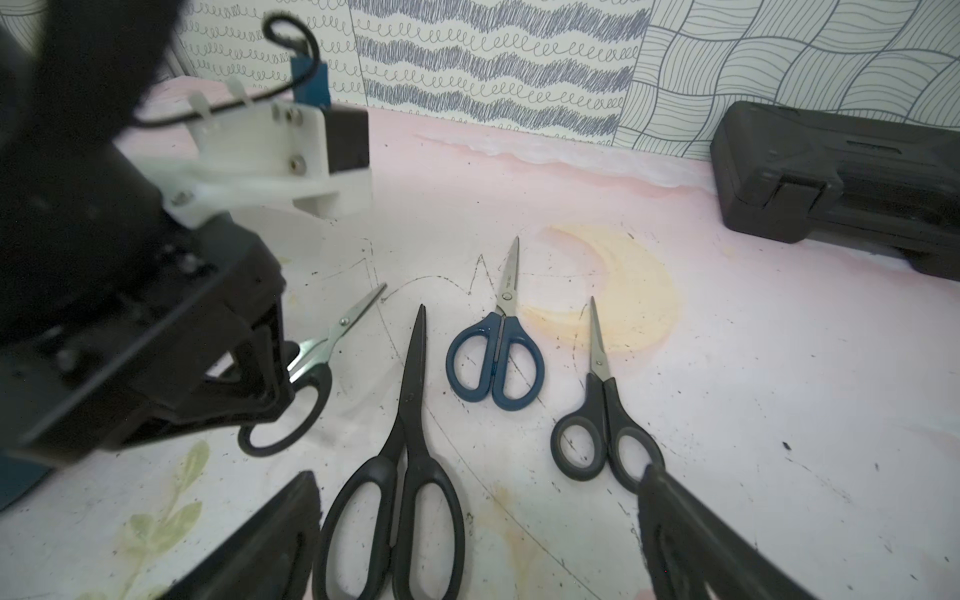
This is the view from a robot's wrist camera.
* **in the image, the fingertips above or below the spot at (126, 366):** below
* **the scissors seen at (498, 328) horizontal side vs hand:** right
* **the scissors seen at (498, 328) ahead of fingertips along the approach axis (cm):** 15
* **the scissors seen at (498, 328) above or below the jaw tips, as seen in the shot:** above
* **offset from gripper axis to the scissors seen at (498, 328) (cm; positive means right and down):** 2, 5
